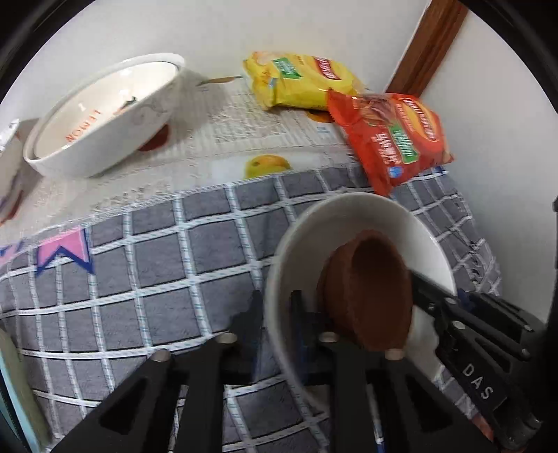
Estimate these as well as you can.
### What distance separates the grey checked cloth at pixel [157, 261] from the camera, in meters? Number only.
0.131

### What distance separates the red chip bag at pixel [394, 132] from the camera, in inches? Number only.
6.4

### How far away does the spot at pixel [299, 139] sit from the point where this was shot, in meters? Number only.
0.206

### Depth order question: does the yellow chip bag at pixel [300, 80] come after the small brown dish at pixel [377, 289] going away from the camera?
Yep

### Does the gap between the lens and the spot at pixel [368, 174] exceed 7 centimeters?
Yep

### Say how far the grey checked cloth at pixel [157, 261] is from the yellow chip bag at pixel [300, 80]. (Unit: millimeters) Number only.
228

